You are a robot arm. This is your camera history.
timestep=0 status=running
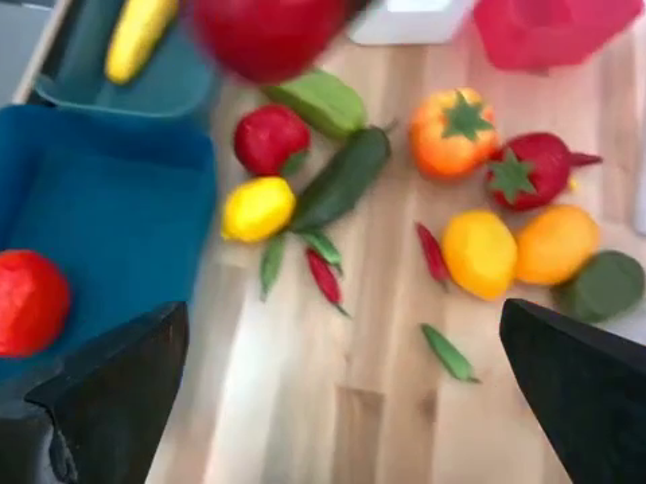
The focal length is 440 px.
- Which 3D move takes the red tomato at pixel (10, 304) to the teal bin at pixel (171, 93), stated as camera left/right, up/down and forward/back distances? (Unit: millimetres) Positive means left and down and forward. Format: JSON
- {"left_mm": -74, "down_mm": -195, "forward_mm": 132}
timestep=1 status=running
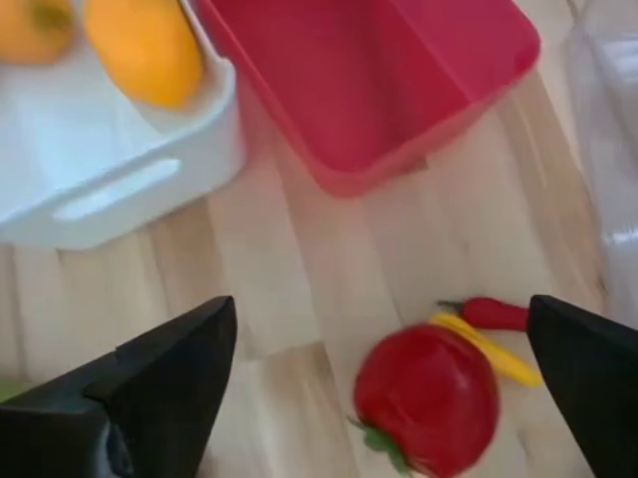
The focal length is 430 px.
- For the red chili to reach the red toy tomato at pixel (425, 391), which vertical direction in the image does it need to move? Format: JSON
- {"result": "down"}
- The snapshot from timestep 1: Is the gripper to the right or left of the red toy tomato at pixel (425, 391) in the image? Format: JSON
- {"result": "left"}
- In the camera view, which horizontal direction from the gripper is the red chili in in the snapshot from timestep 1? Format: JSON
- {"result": "right"}
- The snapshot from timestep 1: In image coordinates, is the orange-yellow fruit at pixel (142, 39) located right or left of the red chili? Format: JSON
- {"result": "left"}
